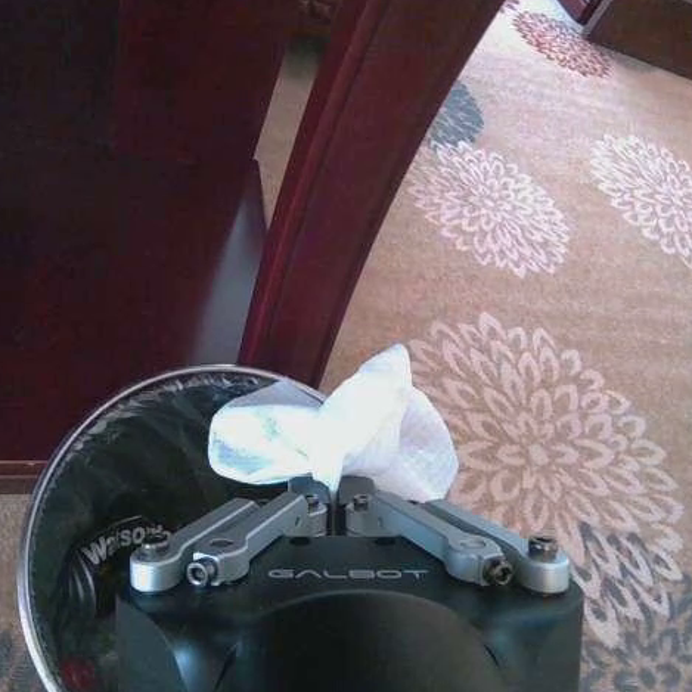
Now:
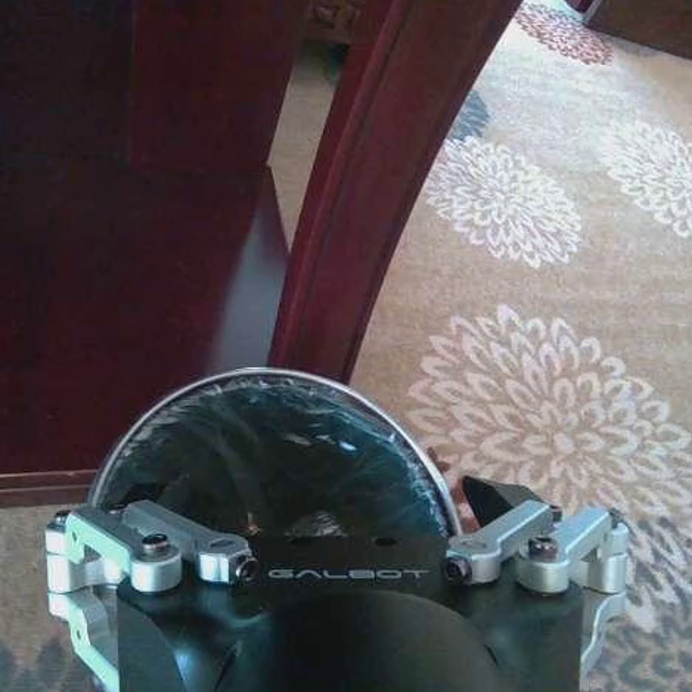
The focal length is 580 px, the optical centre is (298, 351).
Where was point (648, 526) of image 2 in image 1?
[617, 541]
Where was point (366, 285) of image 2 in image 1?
[339, 285]
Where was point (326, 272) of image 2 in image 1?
[299, 270]
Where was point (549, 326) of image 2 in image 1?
[531, 336]
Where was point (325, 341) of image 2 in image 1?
[296, 341]
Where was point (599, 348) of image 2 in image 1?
[579, 361]
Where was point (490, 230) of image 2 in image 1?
[477, 237]
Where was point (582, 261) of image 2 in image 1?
[567, 273]
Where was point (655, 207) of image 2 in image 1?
[643, 222]
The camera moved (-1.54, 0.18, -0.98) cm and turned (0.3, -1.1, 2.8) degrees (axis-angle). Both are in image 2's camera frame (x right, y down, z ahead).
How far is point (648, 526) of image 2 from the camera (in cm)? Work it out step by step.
In image 1: (617, 541)
Lens distortion: small
With the camera's turn undone = (617, 541) rotated by (-0.3, 1.1, -2.8) degrees = (641, 530)
Parallax in x = 641 − 648 = -7 px, too small to triangulate
Estimated depth ≈ 72.1 cm
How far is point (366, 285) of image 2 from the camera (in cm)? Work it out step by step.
In image 1: (339, 285)
Lens distortion: small
With the camera's turn undone = (339, 285) rotated by (-0.3, 1.1, -2.8) degrees = (347, 286)
Parallax in x = 347 − 366 = -19 px
Pixels from centre = 347 − 298 = 49 px
Depth = (focal length × move right − pixels from centre × move ahead) ÷ parallax = (580 × (-1.54) − 49 × (-0.98)) ÷ (-19) = (-893.2 − (-48.02)) ÷ (-19) = -845.18 ÷ (-19) = 44.5 cm
